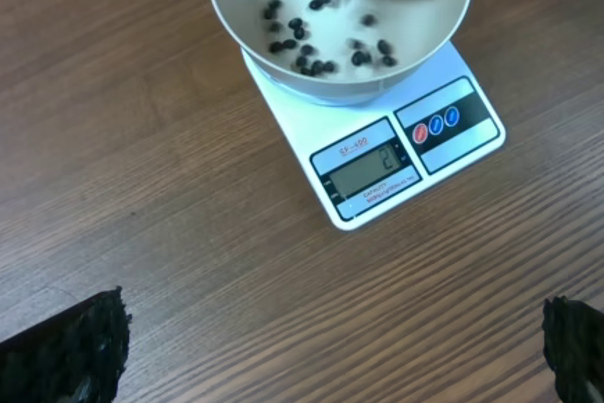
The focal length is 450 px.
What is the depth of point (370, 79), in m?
0.256
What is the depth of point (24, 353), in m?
0.067
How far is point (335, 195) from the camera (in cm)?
32.5
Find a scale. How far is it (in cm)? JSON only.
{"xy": [383, 146], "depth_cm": 33.5}
